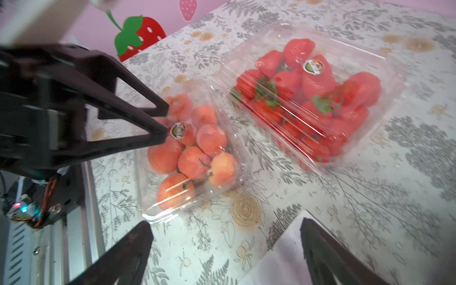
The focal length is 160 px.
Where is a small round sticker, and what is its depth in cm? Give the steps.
Position in the image: (314, 66)
Opposite edges: (304, 63), (323, 69)
Size in the image = √((323 − 304)² + (69 − 63)²) = 20 px
Physical size ≈ 2.2 cm
Distance = focal length × physical size ÷ size in the image = 160 × 2.2 ÷ 20 = 17.6 cm
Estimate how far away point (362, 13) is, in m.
0.369
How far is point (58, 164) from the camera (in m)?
0.112
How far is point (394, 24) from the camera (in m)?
0.331
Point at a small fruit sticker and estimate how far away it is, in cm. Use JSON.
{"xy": [189, 13], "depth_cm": 55.1}
